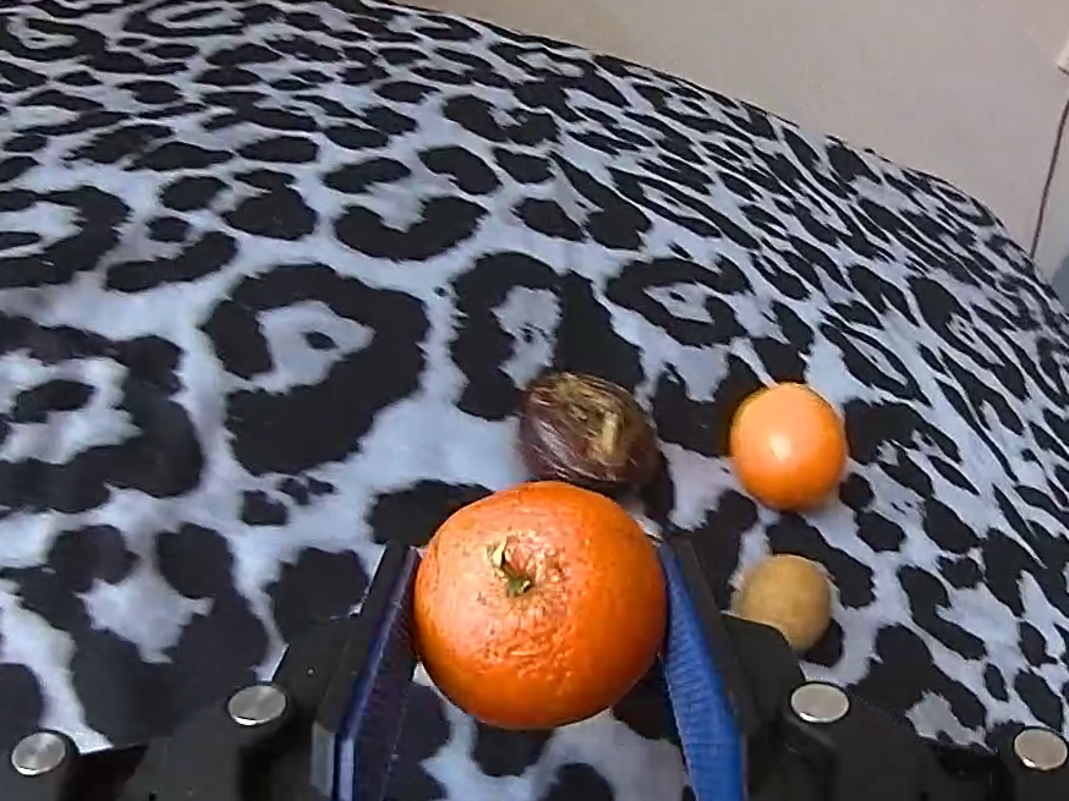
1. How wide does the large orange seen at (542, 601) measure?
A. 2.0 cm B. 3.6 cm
B.
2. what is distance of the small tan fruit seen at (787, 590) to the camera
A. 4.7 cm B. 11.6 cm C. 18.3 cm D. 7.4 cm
C.
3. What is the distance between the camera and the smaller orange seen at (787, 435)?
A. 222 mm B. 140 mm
A.
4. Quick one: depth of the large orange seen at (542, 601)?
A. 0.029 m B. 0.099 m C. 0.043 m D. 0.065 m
B.
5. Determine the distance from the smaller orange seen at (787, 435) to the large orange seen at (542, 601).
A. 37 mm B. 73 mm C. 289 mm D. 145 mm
D.
